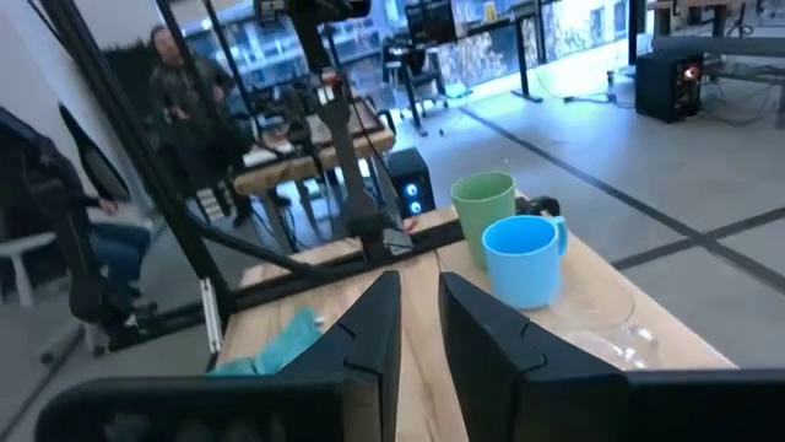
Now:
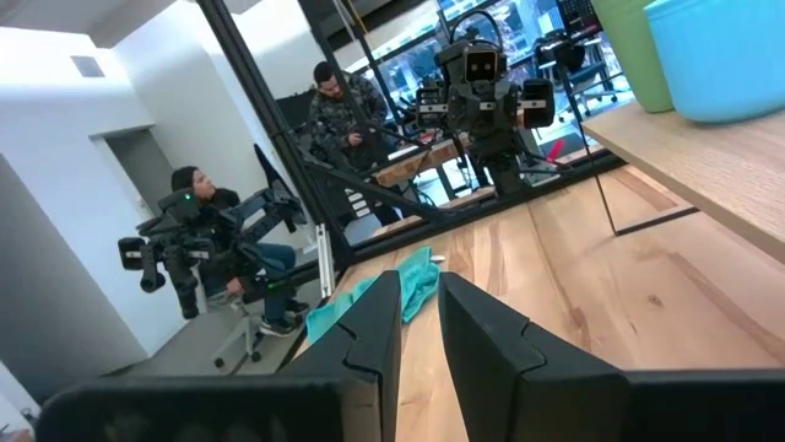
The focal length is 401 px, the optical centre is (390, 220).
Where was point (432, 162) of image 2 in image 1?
[291, 176]
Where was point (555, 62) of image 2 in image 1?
[399, 63]
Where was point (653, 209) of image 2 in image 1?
hidden
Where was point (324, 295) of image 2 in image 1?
[213, 350]
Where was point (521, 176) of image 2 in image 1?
[385, 246]
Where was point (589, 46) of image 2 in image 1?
[429, 53]
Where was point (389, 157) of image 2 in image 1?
[245, 160]
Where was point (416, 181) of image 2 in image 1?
[275, 193]
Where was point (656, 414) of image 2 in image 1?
on the gripper
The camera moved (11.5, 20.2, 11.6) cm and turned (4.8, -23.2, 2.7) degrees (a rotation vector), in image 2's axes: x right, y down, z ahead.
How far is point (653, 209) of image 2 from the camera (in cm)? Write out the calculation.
Same point in image 1: hidden, so can't triangulate
Depth ≈ 49.6 cm
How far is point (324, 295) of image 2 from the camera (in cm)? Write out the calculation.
Same point in image 1: (213, 350)
Lens distortion: small
Corrected for the turn = (213, 350) rotated by (-4.8, 23.2, -2.7) degrees = (390, 380)
Shift in y = 380 − 295 = 85 px
Pixels from centre = 380 − 220 = 160 px
Depth = (focal length × move down − pixels from centre × move ahead) / shift = (401 × 20.2 − 160 × 11.6) / 85 = (8100.2 − 1856) / 85 = 6244.2 / 85 = 73.5 cm
